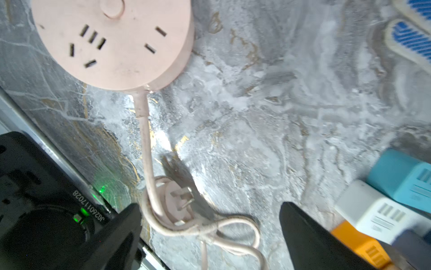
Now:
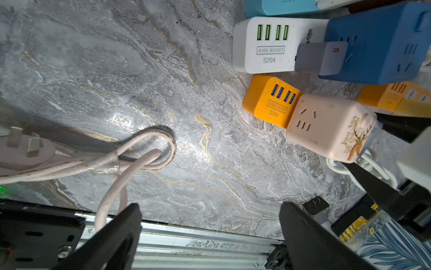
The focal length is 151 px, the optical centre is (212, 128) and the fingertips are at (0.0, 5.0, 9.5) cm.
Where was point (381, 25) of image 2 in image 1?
out of view
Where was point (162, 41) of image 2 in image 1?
[300, 166]
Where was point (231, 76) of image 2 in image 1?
[328, 210]
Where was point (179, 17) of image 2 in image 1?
[322, 158]
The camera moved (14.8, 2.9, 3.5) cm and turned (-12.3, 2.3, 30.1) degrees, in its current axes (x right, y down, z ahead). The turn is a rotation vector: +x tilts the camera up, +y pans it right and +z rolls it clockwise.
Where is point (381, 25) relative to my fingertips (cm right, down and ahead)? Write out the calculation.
In image 1: out of view, so can't triangulate
Depth by eye ≈ 12.6 cm
Right of the camera ≈ 14.3 cm
Down from the camera ≈ -8.0 cm
From the fingertips = (right, down, depth) - fingertips = (14.3, -8.0, 12.6) - (0.0, 5.0, 9.5) = (14.3, -13.0, 3.1) cm
Between the fingers? no
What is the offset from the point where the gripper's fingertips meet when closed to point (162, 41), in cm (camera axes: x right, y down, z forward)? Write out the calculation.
In image 1: (300, 166)
Lens distortion: small
Without the rotation = (300, 166) rotated by (12.3, -2.3, -30.1) degrees = (291, 88)
Parallax in x = 291 - 162 = 129 px
Pixels from centre = 291 - 212 = 79 px
Depth = (focal length × move right - pixels from centre × move ahead) / parallax = (151 × 14.8 - 79 × 3.5) / 129 = (2234.8 - 276.5) / 129 = 1958.3 / 129 = 15.2 cm
Right of the camera ≈ -5.0 cm
Down from the camera ≈ -8.2 cm
From the fingertips = (right, down, depth) - fingertips = (-5.0, -8.2, 15.2) - (0.0, 5.0, 9.5) = (-5.0, -13.2, 5.7) cm
Between the fingers? no
